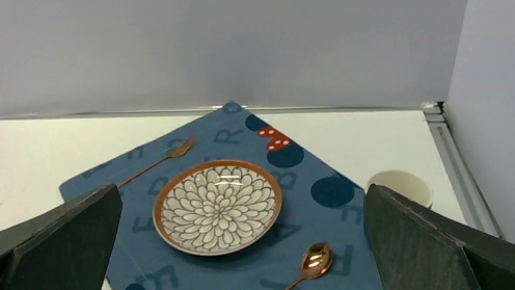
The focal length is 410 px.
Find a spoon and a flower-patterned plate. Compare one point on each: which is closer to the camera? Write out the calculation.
Spoon: pixel (318, 259), depth ≈ 56.4 cm
Flower-patterned plate: pixel (220, 204), depth ≈ 68.4 cm
Comparison: 56.4 < 68.4
Closer to the camera: spoon
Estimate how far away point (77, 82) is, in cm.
96.6
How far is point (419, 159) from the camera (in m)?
0.723
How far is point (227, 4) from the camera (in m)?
0.808
